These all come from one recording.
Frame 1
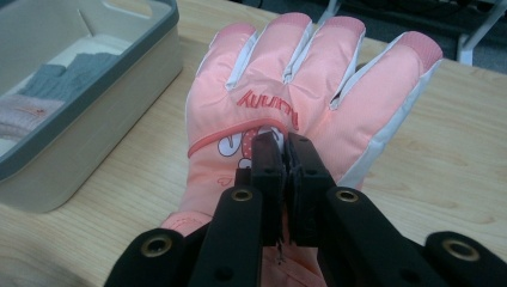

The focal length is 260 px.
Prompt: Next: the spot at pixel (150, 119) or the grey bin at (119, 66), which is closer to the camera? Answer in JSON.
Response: {"value": "grey bin at (119, 66)"}

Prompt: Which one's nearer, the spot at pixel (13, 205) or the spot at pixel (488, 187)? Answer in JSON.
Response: {"value": "spot at pixel (13, 205)"}

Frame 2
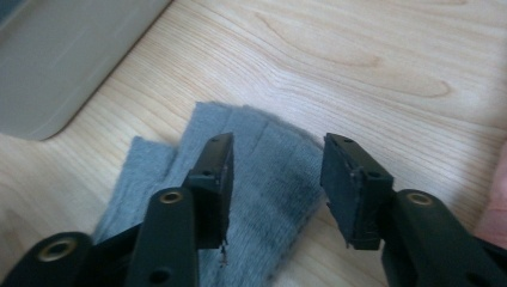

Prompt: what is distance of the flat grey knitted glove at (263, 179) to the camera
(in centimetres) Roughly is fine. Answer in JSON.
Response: {"value_cm": 14}

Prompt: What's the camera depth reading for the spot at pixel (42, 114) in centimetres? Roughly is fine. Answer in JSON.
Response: {"value_cm": 18}

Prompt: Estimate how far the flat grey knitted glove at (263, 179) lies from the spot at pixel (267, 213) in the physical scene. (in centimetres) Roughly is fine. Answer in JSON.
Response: {"value_cm": 2}

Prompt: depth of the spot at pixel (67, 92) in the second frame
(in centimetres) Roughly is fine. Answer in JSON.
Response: {"value_cm": 19}

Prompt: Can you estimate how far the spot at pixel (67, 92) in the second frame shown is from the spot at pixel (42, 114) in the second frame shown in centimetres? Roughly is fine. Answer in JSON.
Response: {"value_cm": 2}

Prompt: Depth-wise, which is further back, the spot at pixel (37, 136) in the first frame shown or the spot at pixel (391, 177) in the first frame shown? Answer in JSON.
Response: {"value": "spot at pixel (391, 177) in the first frame shown"}

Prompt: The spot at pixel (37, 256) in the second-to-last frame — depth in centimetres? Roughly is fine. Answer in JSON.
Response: {"value_cm": 22}

